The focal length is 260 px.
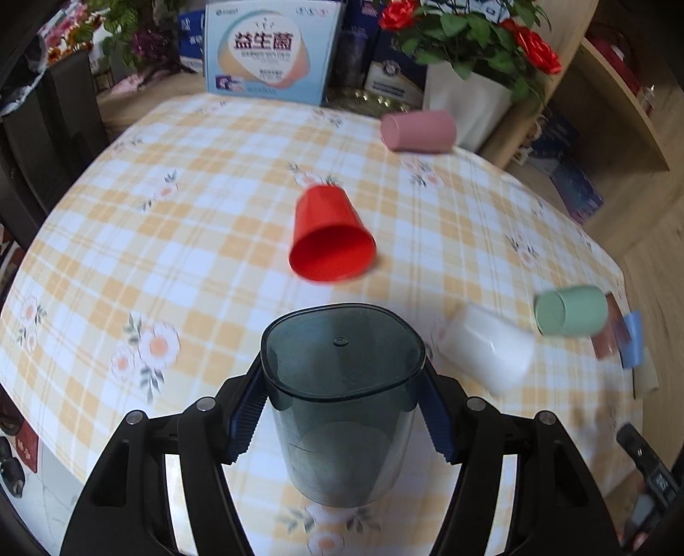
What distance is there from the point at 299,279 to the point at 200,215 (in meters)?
0.124

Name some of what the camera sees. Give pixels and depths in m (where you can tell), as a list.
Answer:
- translucent dark teal cup [342,385]: 0.088 m
- probiotic box [269,51]
- dark chair [47,128]

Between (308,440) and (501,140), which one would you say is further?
(501,140)

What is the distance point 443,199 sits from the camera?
0.316 meters

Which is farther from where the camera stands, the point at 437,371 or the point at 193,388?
the point at 437,371

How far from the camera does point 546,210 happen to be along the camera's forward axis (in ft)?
1.310

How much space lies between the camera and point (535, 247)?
1.070 feet

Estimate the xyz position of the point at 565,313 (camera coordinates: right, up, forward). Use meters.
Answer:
(0.243, -0.031, 0.205)

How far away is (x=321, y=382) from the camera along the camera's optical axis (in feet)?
0.291

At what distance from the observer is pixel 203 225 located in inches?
8.85

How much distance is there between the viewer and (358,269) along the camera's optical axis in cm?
21.8

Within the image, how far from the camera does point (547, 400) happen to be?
0.204 metres

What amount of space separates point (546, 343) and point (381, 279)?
225 mm

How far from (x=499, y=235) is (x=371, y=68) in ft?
1.685

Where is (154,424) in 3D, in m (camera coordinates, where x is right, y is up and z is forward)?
(-0.064, -0.048, 0.065)

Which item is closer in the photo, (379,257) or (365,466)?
(365,466)

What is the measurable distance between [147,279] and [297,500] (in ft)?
0.702

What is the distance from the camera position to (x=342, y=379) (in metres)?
0.090
